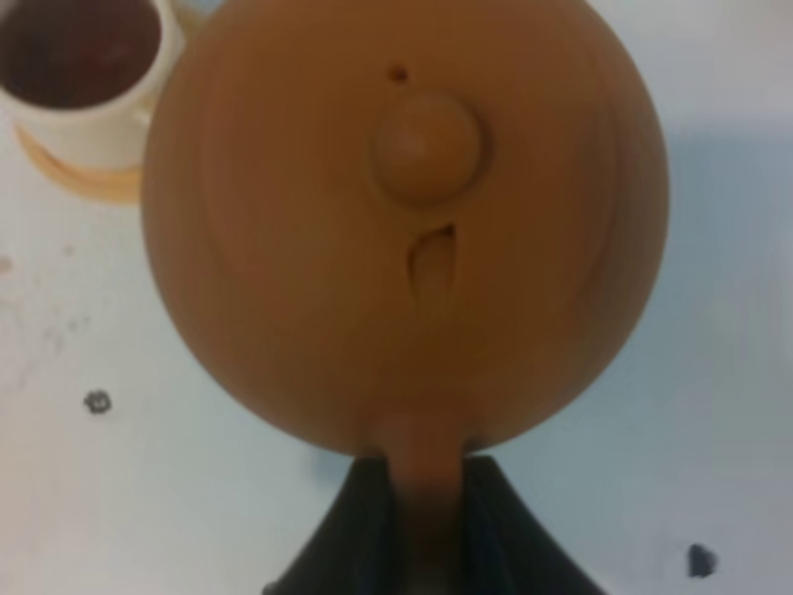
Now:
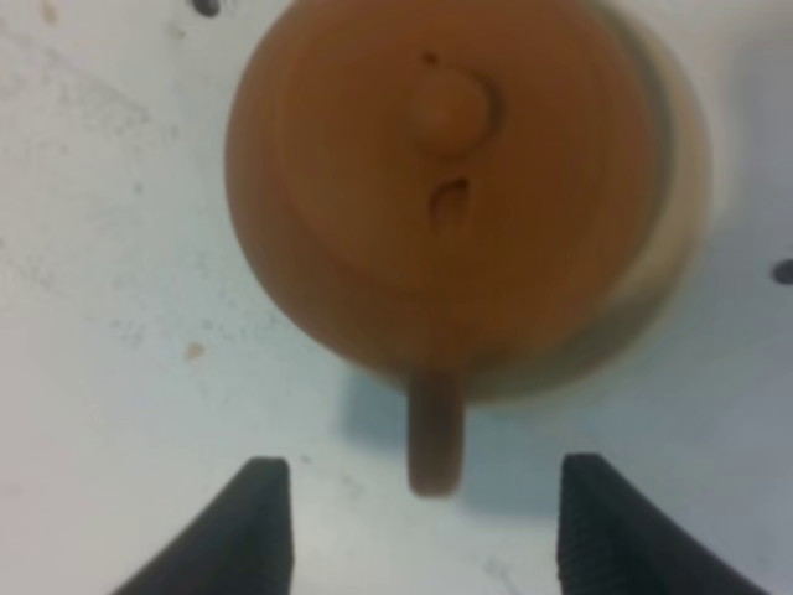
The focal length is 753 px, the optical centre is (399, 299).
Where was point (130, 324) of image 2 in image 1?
out of view
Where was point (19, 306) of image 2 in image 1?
out of view
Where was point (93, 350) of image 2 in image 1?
out of view
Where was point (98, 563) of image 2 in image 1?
out of view
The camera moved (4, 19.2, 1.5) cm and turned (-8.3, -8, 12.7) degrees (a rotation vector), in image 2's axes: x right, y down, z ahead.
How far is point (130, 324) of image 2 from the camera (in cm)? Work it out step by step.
Same point in image 1: out of view, so can't triangulate
Depth ≈ 21.0 cm
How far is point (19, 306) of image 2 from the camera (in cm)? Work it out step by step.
Same point in image 1: out of view, so can't triangulate
Depth ≈ 21.4 cm
